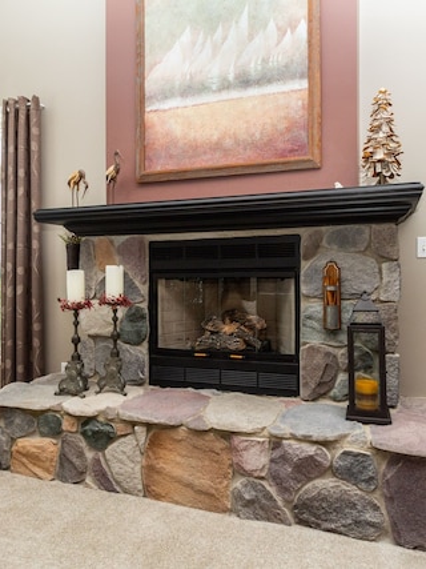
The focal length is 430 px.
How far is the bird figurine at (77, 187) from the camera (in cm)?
290.6
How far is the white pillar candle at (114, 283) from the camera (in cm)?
241.8
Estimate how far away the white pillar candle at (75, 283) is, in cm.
241.6
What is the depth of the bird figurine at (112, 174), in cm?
286.8
